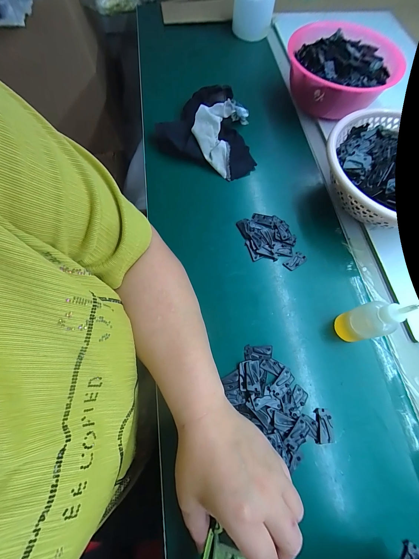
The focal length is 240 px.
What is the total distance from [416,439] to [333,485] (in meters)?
0.111

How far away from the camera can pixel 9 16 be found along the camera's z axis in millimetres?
480

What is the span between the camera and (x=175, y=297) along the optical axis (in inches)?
10.29

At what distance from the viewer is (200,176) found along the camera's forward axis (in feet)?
1.324

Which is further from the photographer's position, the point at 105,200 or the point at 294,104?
the point at 294,104

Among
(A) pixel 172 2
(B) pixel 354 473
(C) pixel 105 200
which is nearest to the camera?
(C) pixel 105 200

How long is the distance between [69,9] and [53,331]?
0.795 metres

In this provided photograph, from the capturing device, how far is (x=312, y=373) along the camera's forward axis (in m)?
0.297

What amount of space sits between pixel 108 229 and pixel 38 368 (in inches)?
4.64

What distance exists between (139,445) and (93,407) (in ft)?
0.559

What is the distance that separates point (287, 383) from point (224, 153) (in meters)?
0.355

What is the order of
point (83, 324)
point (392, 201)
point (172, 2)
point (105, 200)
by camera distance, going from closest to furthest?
point (83, 324), point (105, 200), point (392, 201), point (172, 2)

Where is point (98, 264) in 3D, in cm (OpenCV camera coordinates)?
(-10.3, -1.4, 22.2)

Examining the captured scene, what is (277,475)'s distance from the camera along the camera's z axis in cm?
20.9

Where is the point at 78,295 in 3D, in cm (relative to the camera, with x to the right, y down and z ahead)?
(-9.4, 1.1, 17.1)

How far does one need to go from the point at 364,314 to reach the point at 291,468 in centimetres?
18.6

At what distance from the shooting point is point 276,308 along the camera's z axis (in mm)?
325

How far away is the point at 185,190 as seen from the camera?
0.402m

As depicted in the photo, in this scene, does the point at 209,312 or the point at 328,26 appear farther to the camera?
the point at 328,26

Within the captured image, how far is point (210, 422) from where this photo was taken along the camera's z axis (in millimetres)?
220

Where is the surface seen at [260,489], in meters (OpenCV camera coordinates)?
(0.041, 0.169, 0.193)

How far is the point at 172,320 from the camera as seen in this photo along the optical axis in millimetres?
250
